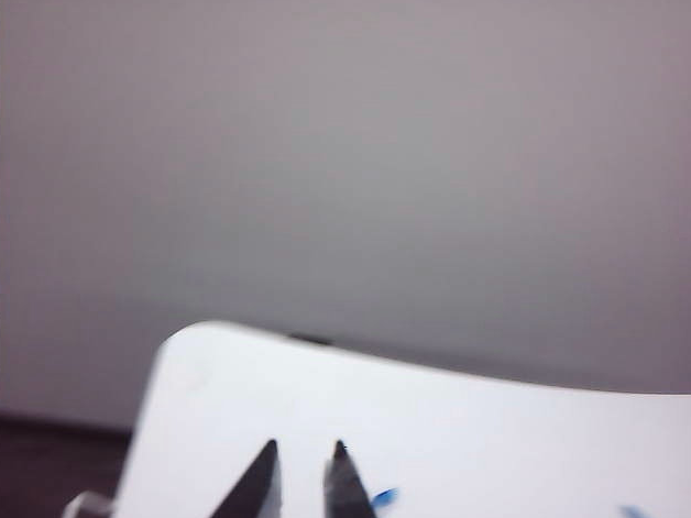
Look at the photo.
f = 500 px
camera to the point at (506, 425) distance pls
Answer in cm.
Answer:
51.3 centimetres
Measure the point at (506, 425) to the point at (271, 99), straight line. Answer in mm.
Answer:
534 millimetres
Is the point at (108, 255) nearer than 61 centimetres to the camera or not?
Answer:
no
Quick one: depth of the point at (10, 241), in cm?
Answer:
84.9 centimetres
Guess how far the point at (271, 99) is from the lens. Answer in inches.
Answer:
28.8 inches
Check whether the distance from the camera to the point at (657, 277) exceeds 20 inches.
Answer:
yes
